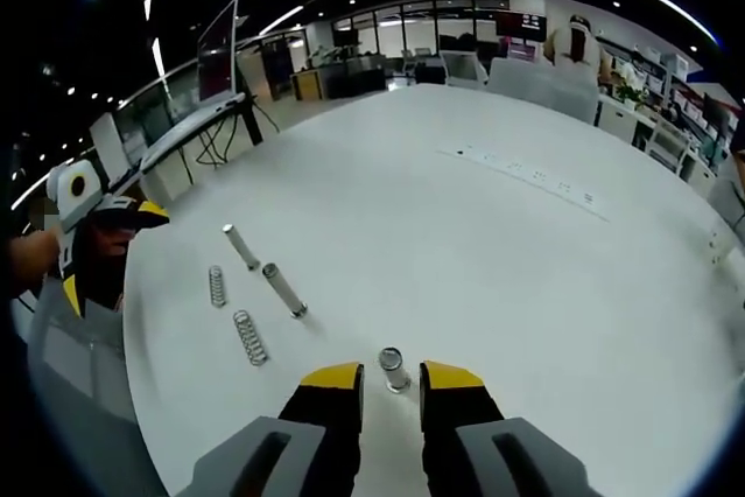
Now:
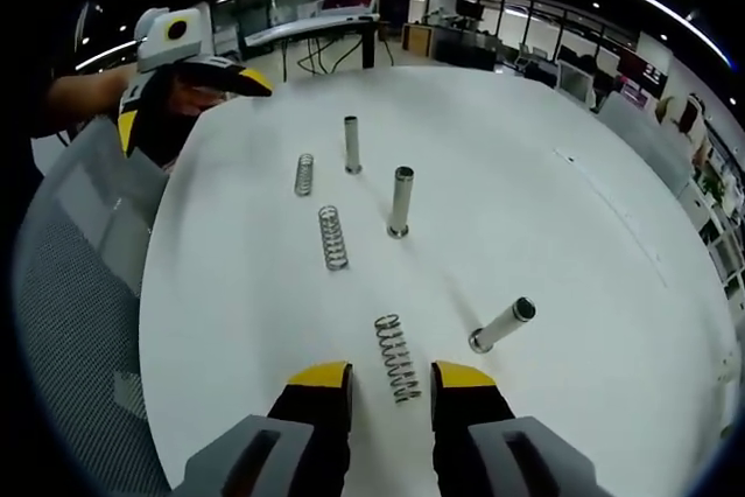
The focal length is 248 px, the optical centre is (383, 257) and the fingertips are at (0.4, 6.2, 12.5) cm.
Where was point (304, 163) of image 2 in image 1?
[214, 275]
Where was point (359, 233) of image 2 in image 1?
[271, 325]
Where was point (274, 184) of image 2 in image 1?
[198, 301]
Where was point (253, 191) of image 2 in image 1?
[185, 313]
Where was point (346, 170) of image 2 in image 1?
[249, 269]
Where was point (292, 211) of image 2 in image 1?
[216, 323]
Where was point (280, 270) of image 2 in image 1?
[222, 376]
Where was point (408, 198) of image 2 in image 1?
[287, 286]
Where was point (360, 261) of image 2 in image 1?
[277, 350]
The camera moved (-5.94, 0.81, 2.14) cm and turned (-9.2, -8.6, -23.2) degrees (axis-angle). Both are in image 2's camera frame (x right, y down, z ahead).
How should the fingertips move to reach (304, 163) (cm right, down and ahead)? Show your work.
Match in image 1: (214, 275)
Lens distortion: too large to triangulate
Depth ≈ 22.6 cm
Right of the camera ≈ -7.8 cm
Down from the camera ≈ -9.3 cm
From the fingertips = (right, down, depth) − fingertips = (-7.8, -9.3, 22.6) − (0.4, 6.2, 12.5) = (-8.2, -15.5, 10.1) cm
Is that point where the fingertips would close? no
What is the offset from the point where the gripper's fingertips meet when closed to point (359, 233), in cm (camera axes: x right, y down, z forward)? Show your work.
Match in image 1: (271, 325)
Lens distortion: too large to triangulate
Depth ≈ 19.0 cm
Right of the camera = (x − centre x) × depth / focal length = (359 − 383) × 19.0 / 248 = -1.8 cm
Down from the camera = (y − centre y) × depth / focal length = (233 − 257) × 19.0 / 248 = -1.8 cm
From the fingertips = (right, down, depth) − fingertips = (-1.8, -1.8, 19.0) − (0.4, 6.2, 12.5) = (-2.2, -8.0, 6.5) cm
Is that point where the fingertips would close? no
